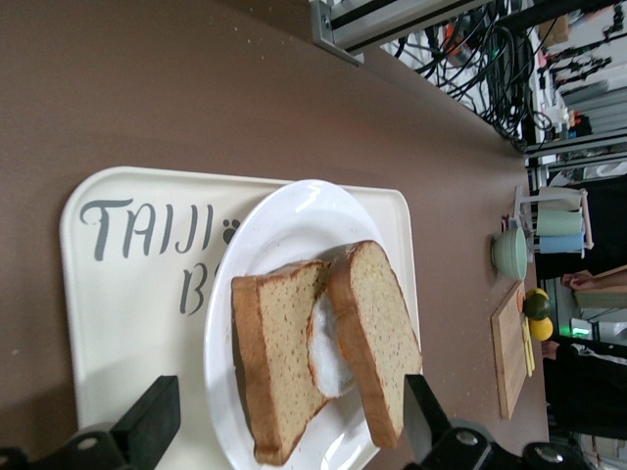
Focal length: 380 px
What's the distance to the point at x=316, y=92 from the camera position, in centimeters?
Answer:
about 36 cm
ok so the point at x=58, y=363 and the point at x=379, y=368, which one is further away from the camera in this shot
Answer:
the point at x=379, y=368
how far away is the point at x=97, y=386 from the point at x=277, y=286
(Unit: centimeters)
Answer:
about 11 cm
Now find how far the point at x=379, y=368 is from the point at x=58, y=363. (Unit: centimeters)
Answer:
about 20 cm
